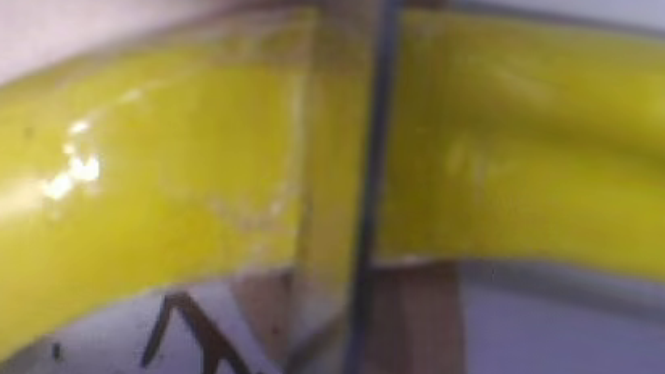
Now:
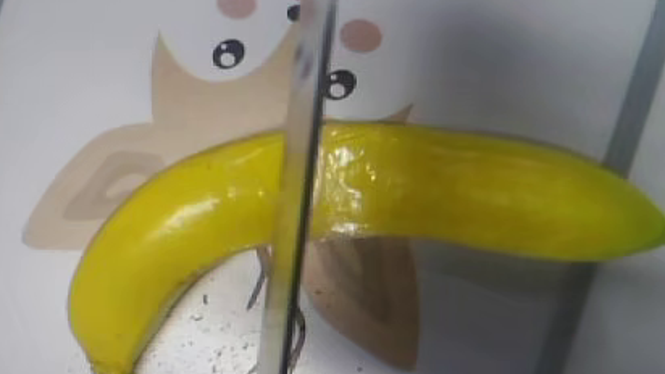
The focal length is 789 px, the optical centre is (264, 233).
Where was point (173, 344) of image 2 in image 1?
out of view
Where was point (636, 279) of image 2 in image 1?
out of view
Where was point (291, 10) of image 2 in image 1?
out of view
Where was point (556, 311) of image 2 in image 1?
out of view
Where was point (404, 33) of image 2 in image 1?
out of view
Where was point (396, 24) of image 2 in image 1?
out of view
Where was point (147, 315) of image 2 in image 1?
out of view
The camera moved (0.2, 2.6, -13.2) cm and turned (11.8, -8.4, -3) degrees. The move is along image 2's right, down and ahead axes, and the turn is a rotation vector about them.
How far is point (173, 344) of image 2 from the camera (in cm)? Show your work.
Same point in image 1: out of view, so can't triangulate
Depth by eye ≈ 27.5 cm
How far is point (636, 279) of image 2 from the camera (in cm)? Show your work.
Same point in image 1: out of view, so can't triangulate
Depth by eye ≈ 25.1 cm
